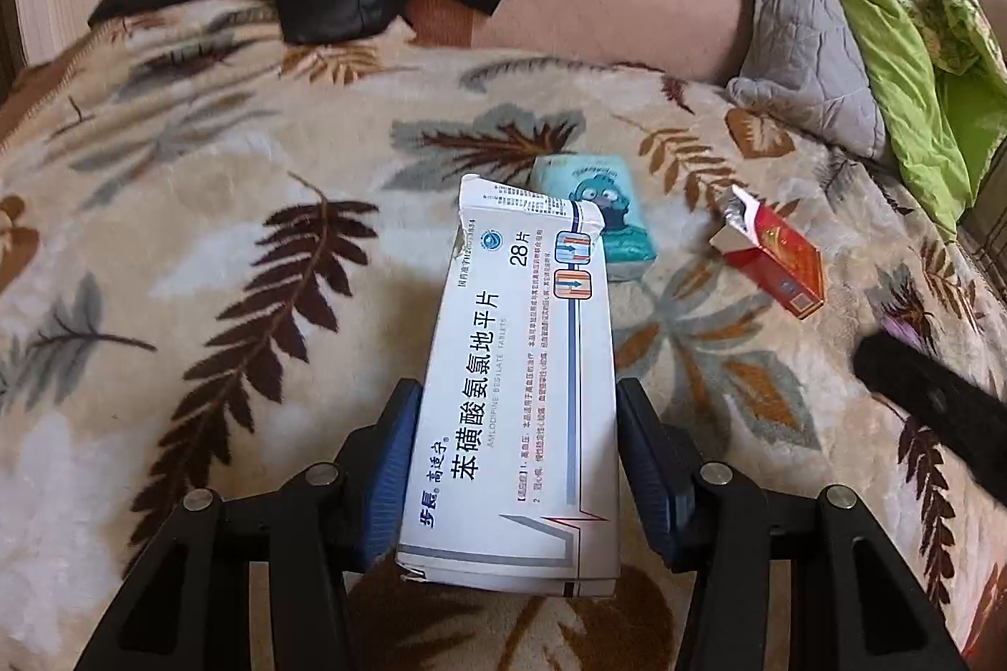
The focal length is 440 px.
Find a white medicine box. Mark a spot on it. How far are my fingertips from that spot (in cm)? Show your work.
Where the fingertips would meet: pixel (519, 389), depth ≈ 13.1 cm
White medicine box: pixel (523, 413), depth ≈ 10.4 cm
Ahead = object depth - fingertip depth = 10.4 - 13.1 = -2.7 cm
Right of the fingertips ≈ 0.1 cm
Down from the fingertips ≈ -0.1 cm
Total distance = √(ahead² + right² + down²) = √((-2.7)² + 0.1² + (-0.1)²) = 2.7 cm
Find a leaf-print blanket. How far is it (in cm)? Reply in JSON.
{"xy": [162, 314], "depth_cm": 15.0}
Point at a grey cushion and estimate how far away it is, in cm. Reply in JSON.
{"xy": [809, 56], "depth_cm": 43.0}
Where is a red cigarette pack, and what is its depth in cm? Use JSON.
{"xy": [772, 259], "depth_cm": 23.7}
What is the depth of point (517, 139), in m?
0.31
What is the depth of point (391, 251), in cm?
21.2
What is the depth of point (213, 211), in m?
0.19
